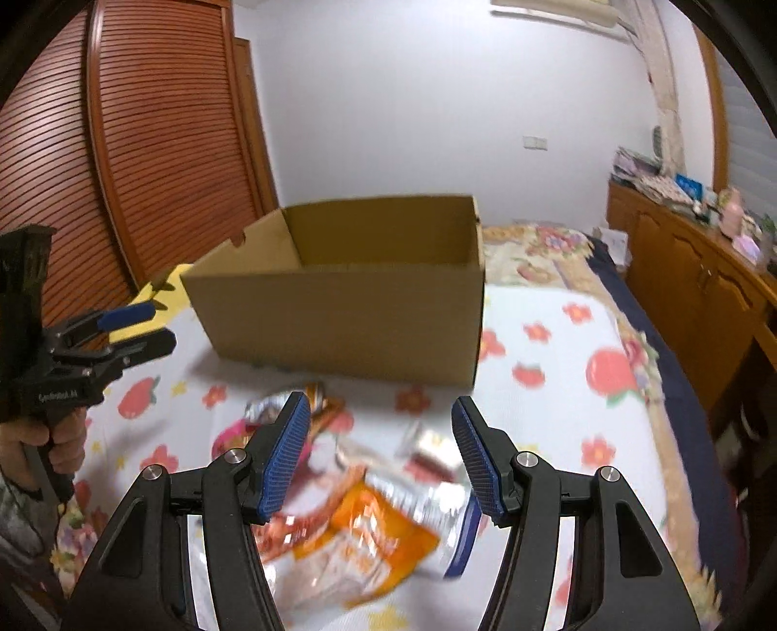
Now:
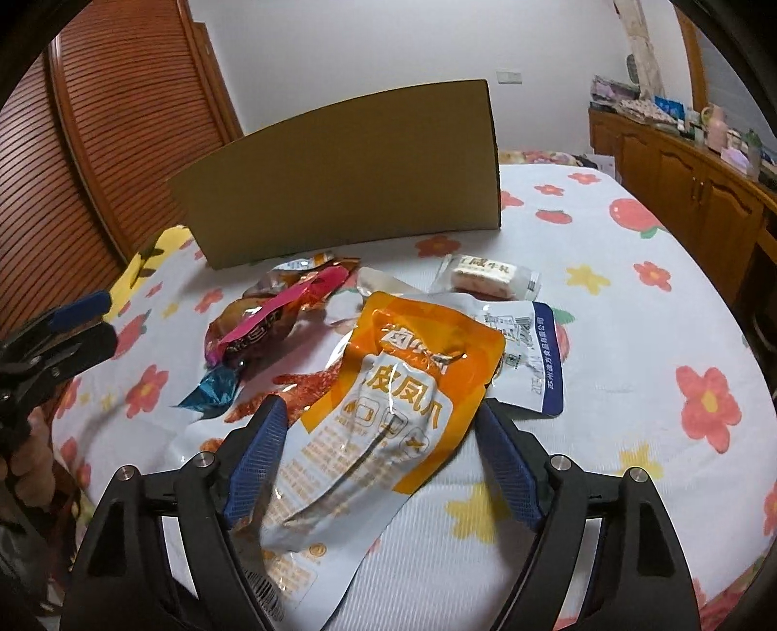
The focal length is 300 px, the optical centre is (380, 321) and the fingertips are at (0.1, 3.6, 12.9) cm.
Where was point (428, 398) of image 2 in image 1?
[370, 567]
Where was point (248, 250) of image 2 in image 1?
[251, 355]
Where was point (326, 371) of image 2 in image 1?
[307, 516]
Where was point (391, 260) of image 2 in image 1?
[371, 408]
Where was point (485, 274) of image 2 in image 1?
[438, 457]
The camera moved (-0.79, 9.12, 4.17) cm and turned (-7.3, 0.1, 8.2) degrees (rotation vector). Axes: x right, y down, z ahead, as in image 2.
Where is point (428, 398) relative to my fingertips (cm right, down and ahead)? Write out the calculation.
In image 1: (370, 567)
Lens distortion: too large to triangulate
Estimated depth ≈ 10.4 cm
Right of the camera = (x - centre x) · depth / focal length = (428 - 380) · 10.4 / 300 = 1.7 cm
Down from the camera = (y - centre y) · depth / focal length = (398 - 321) · 10.4 / 300 = 2.7 cm
Offset = (right, down, depth) - fingertips = (1.7, 2.7, 10.4) - (0.1, 3.6, 12.9) = (1.6, -0.9, -2.5) cm
Would closing now pinch that exact spot? maybe
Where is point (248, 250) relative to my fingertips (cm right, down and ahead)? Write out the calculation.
In image 1: (251, 355)
Lens distortion: too large to triangulate
Estimated depth ≈ 27.6 cm
Right of the camera ≈ -13.4 cm
Down from the camera ≈ -7.2 cm
Offset = (right, down, depth) - fingertips = (-13.4, -7.2, 27.6) - (0.1, 3.6, 12.9) = (-13.5, -10.8, 14.7) cm
Would closing now pinch that exact spot? no
